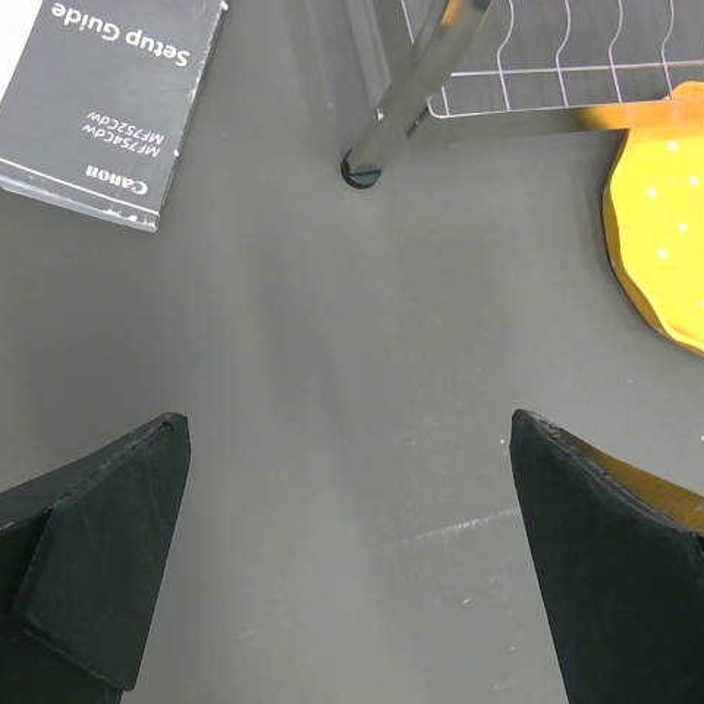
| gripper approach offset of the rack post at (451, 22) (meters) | 0.15 |
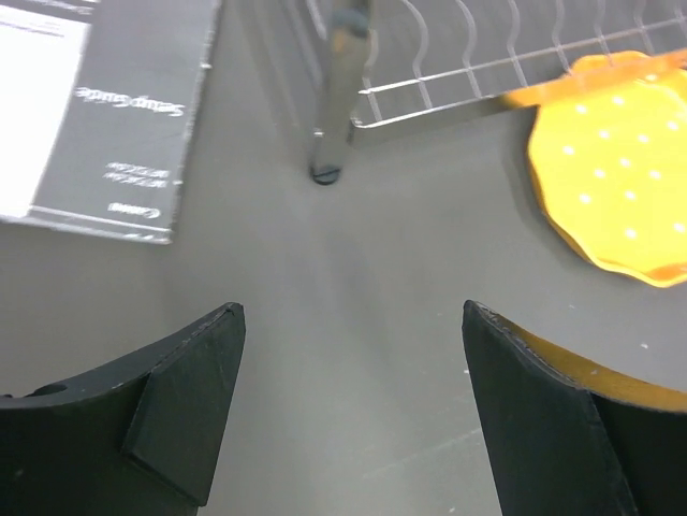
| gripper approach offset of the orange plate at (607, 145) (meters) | 0.21 |
